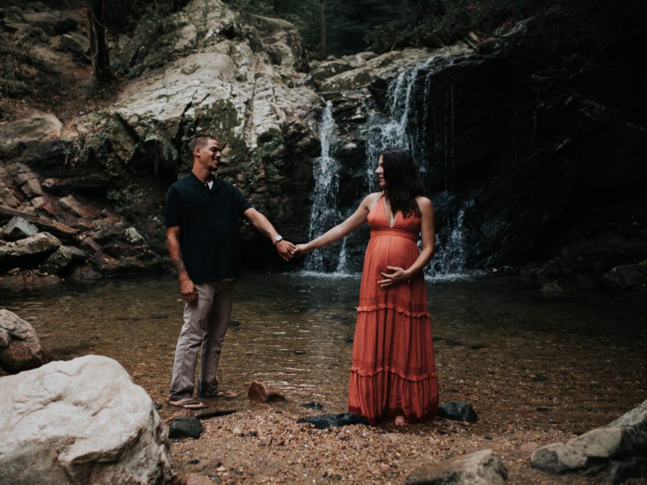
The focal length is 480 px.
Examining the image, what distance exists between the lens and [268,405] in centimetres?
419

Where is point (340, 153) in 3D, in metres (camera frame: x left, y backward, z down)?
(-0.50, -14.28, -2.63)

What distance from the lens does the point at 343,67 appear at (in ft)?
61.4

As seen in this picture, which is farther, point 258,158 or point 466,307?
point 258,158

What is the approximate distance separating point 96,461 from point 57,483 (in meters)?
0.22

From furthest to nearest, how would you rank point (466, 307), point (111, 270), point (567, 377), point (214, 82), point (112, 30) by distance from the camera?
point (112, 30)
point (214, 82)
point (111, 270)
point (466, 307)
point (567, 377)

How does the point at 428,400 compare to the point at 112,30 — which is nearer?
the point at 428,400

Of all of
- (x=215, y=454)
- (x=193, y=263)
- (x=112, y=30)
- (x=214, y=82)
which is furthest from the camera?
(x=112, y=30)

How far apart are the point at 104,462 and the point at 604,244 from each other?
1430 centimetres

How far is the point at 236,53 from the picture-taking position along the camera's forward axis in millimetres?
16722

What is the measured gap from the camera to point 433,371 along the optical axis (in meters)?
3.84

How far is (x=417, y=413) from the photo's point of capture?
3.71m

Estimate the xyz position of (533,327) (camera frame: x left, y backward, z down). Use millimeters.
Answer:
(-3153, -7328, 1272)

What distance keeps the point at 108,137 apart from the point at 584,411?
13.6 metres

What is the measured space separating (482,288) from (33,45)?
17.7 m

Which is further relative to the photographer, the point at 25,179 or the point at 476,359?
the point at 25,179

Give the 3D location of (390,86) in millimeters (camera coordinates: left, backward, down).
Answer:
(-2121, -15443, -4948)

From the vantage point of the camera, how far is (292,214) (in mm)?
14062

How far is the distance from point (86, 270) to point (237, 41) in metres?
9.70

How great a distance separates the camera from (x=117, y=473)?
2.47 metres

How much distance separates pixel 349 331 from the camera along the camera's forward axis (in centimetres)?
714

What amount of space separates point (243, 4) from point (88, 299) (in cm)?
1616

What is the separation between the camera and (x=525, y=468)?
285cm
